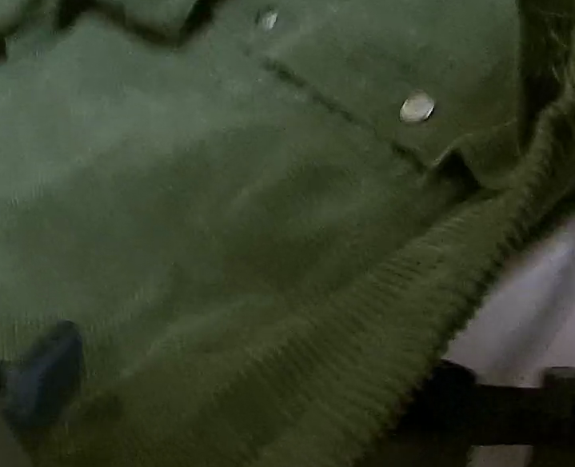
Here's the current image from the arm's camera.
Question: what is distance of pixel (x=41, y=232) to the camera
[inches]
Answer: 9.1

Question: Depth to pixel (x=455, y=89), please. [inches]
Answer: 8.4

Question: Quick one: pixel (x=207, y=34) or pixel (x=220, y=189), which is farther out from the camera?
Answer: pixel (x=207, y=34)

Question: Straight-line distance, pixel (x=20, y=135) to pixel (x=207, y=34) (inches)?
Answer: 4.5

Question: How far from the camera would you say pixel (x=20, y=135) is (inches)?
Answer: 11.2

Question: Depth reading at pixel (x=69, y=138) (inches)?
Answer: 10.7

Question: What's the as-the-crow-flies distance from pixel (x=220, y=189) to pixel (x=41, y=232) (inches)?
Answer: 3.1

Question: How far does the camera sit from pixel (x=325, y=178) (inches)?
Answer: 8.4

